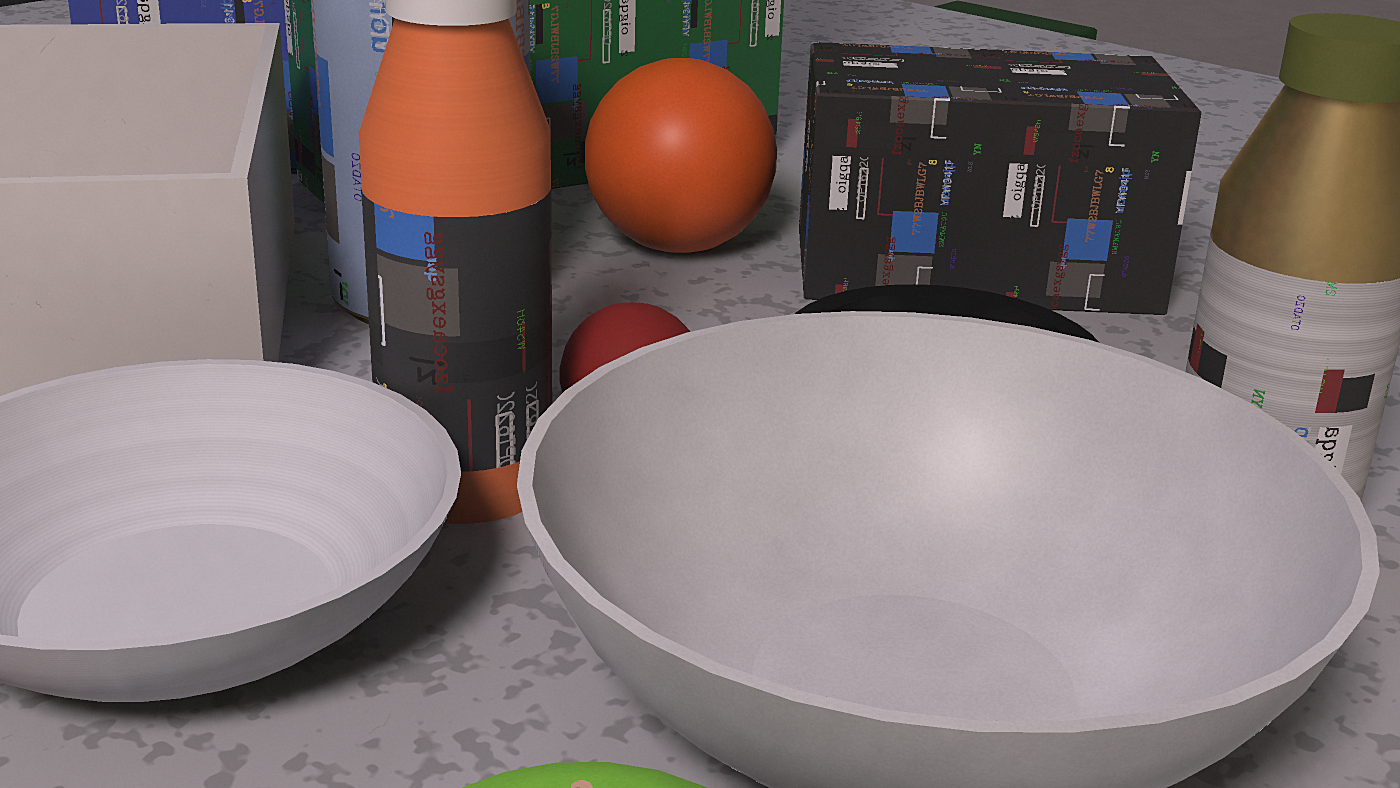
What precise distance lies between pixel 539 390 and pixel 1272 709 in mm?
200

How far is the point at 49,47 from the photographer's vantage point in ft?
1.838

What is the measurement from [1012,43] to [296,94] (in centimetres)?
43.3

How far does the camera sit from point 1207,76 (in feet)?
2.786

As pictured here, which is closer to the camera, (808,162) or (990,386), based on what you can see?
(990,386)

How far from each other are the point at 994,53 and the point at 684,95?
0.377 feet

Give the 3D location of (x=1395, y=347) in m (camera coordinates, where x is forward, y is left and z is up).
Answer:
(0.388, -0.165, 0.011)

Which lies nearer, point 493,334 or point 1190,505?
point 1190,505

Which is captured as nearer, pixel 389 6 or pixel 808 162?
pixel 389 6

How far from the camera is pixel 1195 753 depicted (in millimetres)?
271

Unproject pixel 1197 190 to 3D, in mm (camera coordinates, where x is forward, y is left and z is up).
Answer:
(678, -206, 84)

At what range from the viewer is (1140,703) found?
1.123ft

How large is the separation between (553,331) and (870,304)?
0.337ft

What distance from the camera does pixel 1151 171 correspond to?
532 millimetres

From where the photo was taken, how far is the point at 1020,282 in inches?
21.64

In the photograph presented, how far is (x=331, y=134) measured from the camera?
49.9 cm

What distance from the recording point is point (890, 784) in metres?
0.269
